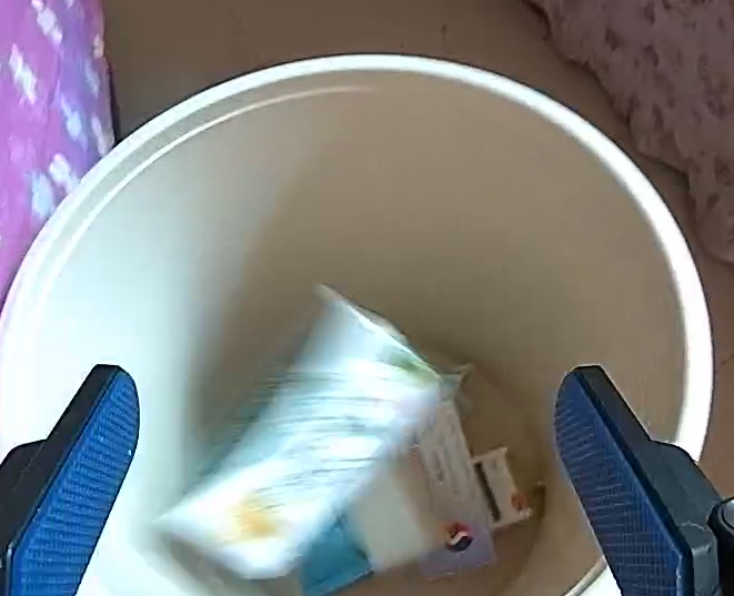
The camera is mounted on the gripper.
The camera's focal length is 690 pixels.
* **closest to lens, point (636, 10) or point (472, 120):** point (472, 120)
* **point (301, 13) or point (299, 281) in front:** point (299, 281)
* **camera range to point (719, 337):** 59 cm
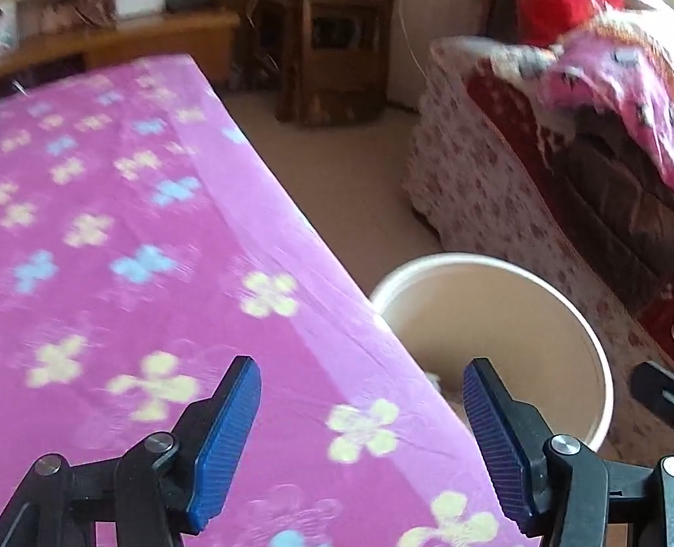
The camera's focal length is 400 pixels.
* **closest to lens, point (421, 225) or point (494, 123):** point (494, 123)
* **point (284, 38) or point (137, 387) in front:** point (137, 387)
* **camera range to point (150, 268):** 26 cm
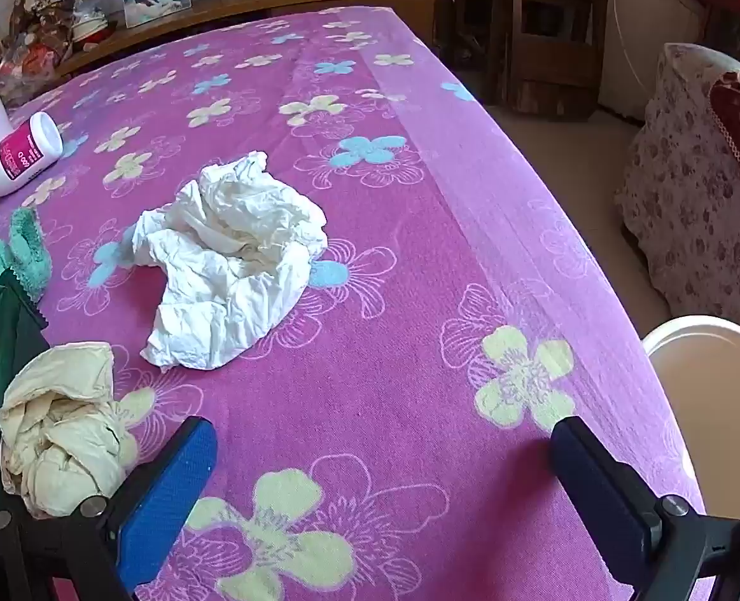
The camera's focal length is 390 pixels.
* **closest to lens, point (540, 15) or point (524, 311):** point (524, 311)
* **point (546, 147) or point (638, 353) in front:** point (638, 353)
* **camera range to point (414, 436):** 11 cm
